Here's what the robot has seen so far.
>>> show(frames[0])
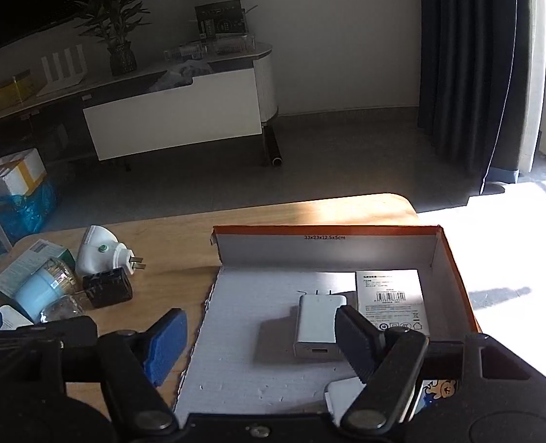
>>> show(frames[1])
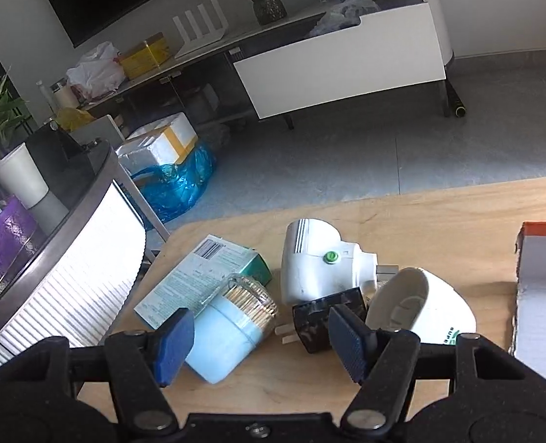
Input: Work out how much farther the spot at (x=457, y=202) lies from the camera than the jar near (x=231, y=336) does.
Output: Estimated 5.6 centimetres.
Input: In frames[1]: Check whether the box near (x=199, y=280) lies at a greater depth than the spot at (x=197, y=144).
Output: no
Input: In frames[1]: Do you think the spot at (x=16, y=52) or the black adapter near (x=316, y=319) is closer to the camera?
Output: That's the black adapter near (x=316, y=319).
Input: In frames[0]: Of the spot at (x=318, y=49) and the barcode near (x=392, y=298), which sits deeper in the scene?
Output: The spot at (x=318, y=49) is the more distant one.
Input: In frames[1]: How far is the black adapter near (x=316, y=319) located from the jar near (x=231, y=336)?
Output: Looks like 5.4 centimetres.
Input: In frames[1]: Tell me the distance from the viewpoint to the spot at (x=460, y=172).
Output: Roughly 85.1 centimetres from the viewpoint.
